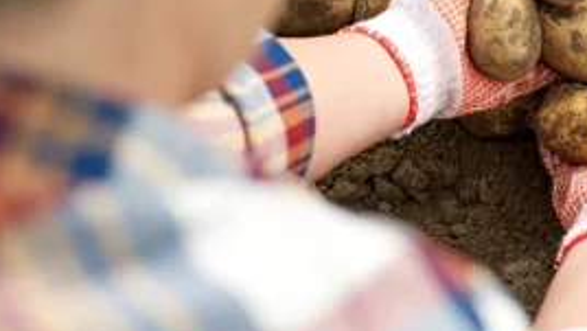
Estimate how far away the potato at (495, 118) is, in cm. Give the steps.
Opposite edges: (460, 125), (538, 99)
Real size: about 13.3 cm
Size in the image = sqrt((538 - 460)^2 + (125 - 99)^2) = 82 px
Focal length: about 1450 px
Depth = focal length * real size / size in the image = 1450 * 13.3 / 82 = 235.2 cm
